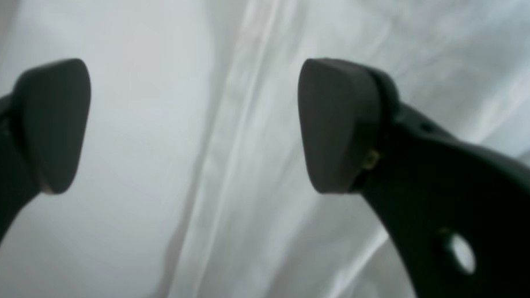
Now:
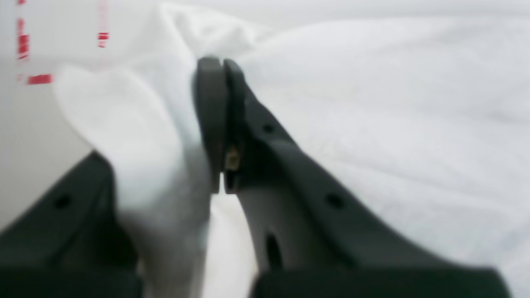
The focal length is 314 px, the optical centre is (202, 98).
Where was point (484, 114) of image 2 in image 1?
out of view
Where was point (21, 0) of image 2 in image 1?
out of view
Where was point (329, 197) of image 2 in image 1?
on the gripper
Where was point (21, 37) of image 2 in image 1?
out of view
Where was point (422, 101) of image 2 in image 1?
out of view
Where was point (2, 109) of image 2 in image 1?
out of view
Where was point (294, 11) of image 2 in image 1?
out of view
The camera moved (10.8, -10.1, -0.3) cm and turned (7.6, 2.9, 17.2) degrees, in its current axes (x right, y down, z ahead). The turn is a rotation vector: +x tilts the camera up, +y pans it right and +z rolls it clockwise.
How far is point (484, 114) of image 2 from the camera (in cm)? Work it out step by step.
Same point in image 1: out of view, so can't triangulate
Depth by eye ≈ 22.0 cm
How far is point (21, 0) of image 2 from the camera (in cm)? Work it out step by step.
Same point in image 1: out of view, so can't triangulate
Depth by eye ≈ 29.7 cm
